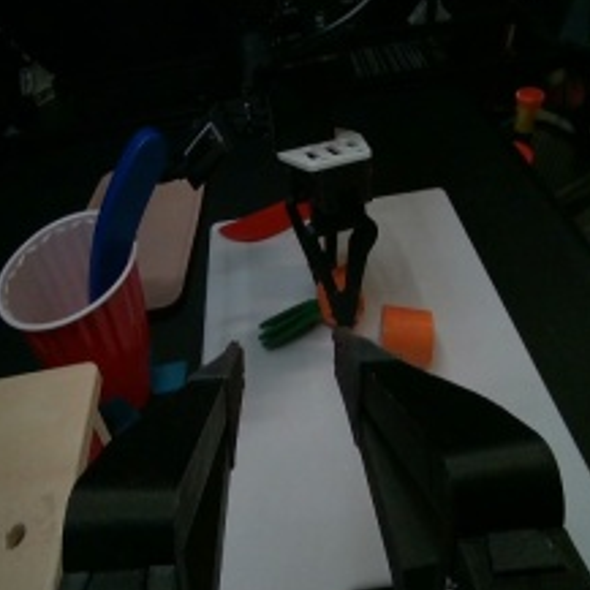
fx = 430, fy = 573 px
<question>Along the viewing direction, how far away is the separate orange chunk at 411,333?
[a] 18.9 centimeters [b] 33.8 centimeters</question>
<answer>[b] 33.8 centimeters</answer>
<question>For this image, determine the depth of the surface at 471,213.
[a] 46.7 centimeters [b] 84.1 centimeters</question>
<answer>[a] 46.7 centimeters</answer>
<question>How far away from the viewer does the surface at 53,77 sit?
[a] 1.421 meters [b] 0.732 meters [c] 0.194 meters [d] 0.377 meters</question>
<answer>[b] 0.732 meters</answer>
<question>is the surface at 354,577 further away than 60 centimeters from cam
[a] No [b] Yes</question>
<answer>[a] No</answer>
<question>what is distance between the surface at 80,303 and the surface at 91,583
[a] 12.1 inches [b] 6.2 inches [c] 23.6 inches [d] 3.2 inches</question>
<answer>[a] 12.1 inches</answer>
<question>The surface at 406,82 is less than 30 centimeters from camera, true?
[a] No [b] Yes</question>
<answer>[a] No</answer>
